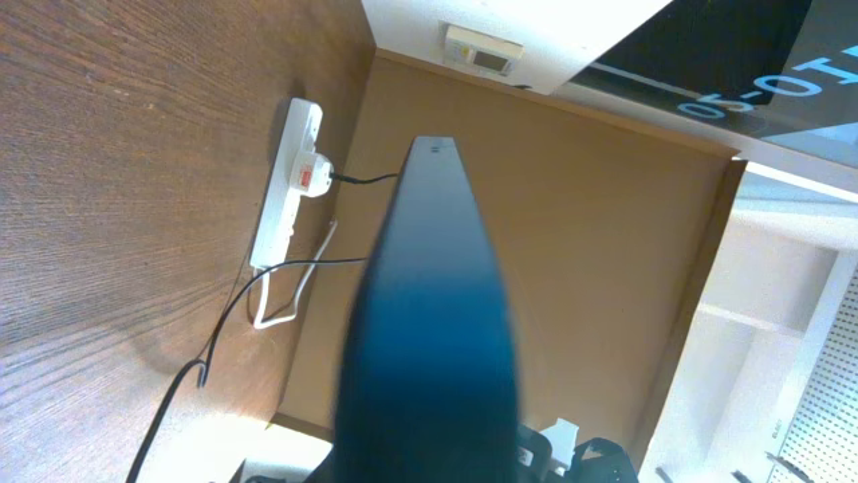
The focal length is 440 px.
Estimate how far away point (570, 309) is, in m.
0.94
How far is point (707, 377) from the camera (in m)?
2.13
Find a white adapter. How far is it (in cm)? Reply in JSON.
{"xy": [302, 167], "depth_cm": 49.8}
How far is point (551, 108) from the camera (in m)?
0.89
